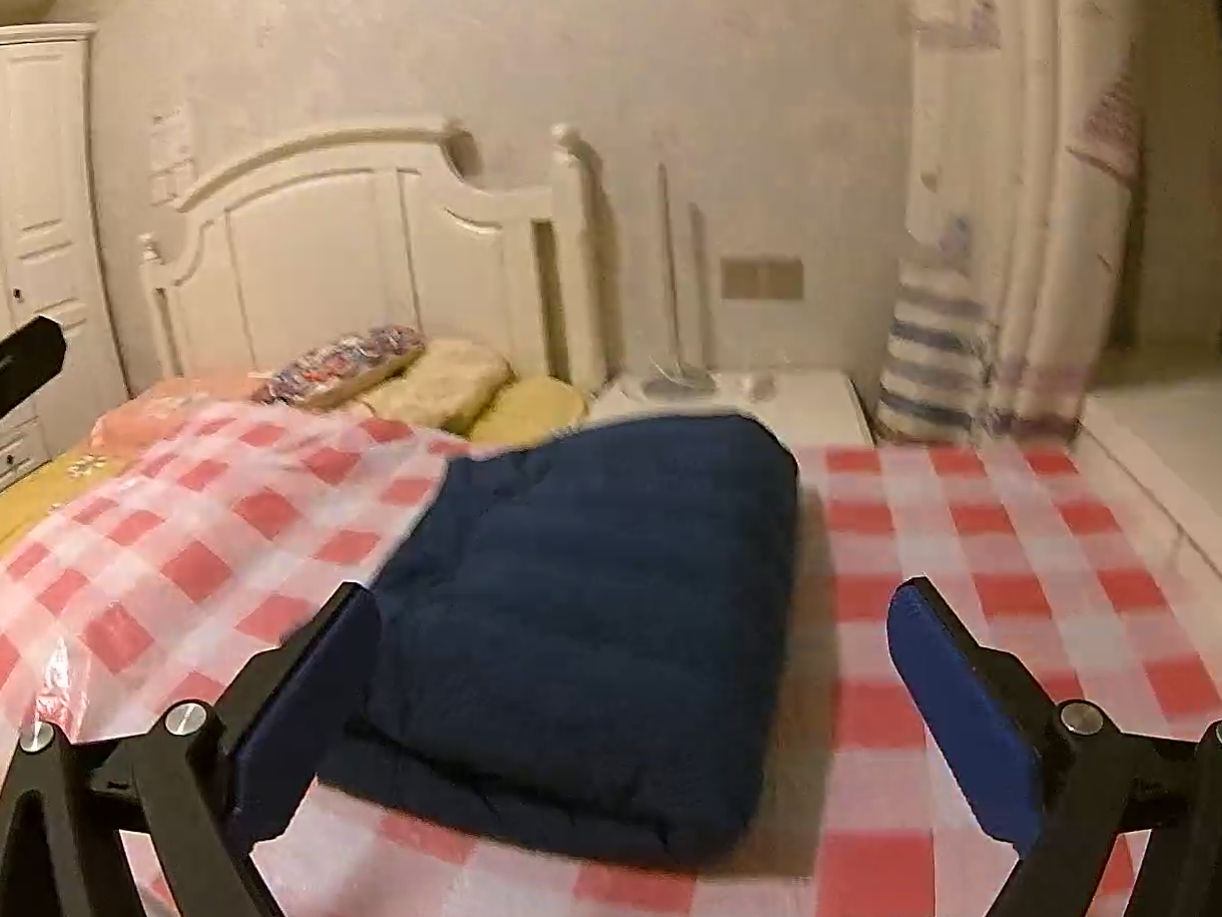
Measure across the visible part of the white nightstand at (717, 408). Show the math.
Real size ≈ 52.9 cm
Endpoints: (590, 408), (860, 408)
Size in the image = 860 - 590 = 270 px
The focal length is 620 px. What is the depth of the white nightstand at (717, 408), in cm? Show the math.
Depth = focal length * real size / size in the image = 620 * 52.9 / 270 = 121.5 cm
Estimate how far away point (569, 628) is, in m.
0.27
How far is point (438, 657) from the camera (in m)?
0.26
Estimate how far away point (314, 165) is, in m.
1.30
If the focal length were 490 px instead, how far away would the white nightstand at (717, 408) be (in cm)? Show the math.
Depth = focal length * real size / size in the image = 490 * 52.9 / 270 = 96.0 cm
